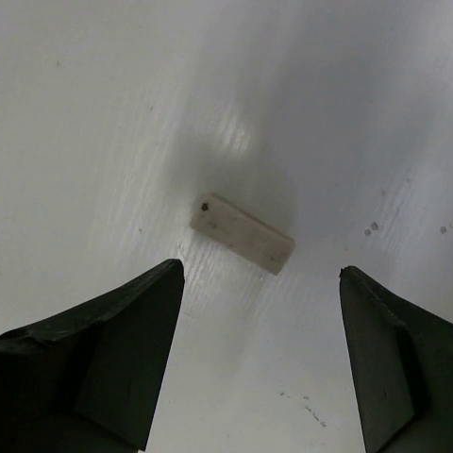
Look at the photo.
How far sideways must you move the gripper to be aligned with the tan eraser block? 23 mm to the left.
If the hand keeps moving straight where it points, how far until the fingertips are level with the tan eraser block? 43 mm.
